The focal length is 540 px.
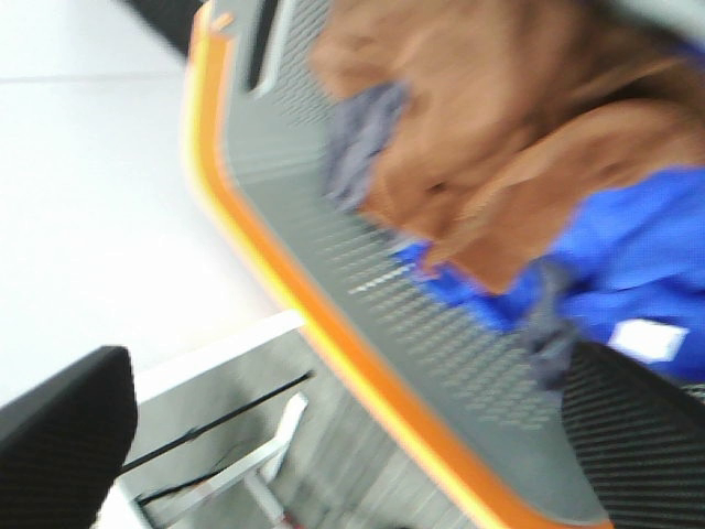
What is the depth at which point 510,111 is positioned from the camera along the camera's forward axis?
1.078ft

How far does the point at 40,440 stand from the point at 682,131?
0.983 feet

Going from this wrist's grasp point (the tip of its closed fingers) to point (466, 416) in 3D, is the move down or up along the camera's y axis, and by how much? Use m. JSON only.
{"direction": "down", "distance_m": 0.086}

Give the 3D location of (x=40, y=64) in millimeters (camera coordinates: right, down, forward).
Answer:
(-380, -216, 673)

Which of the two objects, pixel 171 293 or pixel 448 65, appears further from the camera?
pixel 171 293

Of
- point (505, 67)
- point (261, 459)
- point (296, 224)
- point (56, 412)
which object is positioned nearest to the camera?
point (56, 412)

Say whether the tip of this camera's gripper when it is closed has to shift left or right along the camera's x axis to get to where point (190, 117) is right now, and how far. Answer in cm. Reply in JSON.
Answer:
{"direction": "left", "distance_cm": 12.1}

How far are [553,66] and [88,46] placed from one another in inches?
25.27

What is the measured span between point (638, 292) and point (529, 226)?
0.074 meters

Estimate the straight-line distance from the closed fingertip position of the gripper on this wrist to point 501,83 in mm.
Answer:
259

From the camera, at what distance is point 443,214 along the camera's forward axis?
40.9 centimetres

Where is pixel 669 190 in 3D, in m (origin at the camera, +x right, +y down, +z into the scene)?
(0.181, -0.029, 0.311)

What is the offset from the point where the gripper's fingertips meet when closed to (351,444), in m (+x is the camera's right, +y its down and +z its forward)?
(0.005, 0.709, 1.860)

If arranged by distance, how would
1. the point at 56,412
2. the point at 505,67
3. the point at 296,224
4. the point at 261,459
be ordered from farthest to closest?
the point at 261,459 → the point at 296,224 → the point at 505,67 → the point at 56,412

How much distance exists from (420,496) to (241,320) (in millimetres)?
1561

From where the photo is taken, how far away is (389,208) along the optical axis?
42.4 cm

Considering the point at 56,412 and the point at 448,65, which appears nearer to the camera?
the point at 56,412

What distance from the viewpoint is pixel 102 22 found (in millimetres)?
784

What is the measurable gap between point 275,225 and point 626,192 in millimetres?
262

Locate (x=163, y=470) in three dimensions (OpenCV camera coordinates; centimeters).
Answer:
(-89.3, 109.7, 262.2)

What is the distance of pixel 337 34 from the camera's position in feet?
1.325

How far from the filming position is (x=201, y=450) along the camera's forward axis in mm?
2678

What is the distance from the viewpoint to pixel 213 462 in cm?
265.8

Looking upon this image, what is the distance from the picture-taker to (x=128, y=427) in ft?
0.384

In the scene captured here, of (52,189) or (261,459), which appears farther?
(261,459)

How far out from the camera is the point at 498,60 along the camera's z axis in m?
0.327

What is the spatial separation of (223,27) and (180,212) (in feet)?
0.741
